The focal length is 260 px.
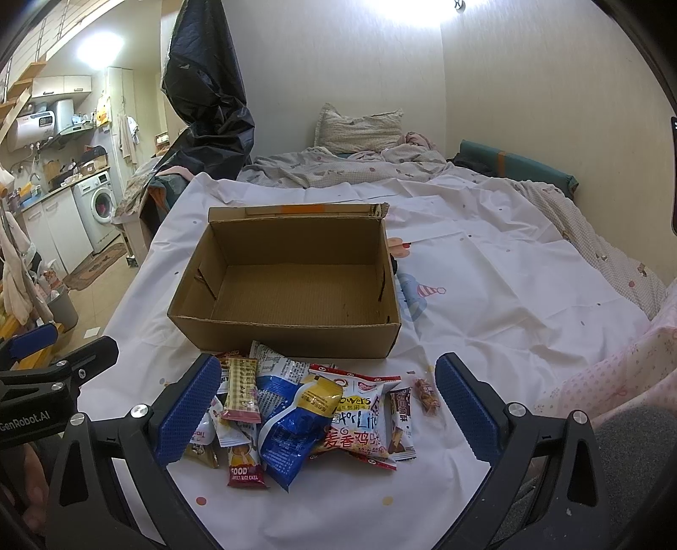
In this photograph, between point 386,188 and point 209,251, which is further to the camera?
point 386,188

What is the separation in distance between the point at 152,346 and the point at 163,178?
485mm

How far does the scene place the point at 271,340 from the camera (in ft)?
0.977

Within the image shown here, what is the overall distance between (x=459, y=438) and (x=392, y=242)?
44.9cm

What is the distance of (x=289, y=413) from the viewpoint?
21.8 cm

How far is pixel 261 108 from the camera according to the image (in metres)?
1.429

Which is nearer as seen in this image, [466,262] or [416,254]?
[466,262]

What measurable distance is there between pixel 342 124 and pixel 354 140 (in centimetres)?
13.4

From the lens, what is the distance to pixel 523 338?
0.298 metres

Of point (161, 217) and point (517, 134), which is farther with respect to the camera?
point (517, 134)

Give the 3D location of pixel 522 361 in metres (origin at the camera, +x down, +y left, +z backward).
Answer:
(0.111, -0.268, -0.272)

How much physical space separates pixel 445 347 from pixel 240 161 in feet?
2.956

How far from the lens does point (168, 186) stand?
0.587 metres

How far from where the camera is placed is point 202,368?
0.092 m

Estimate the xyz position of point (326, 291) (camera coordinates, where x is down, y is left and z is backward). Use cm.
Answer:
(1.6, 0.2, -42.0)

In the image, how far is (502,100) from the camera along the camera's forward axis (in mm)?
975

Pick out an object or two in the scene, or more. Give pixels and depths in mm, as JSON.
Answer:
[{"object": "empty box", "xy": [292, 291], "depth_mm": 420}]

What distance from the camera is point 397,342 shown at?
0.351 m
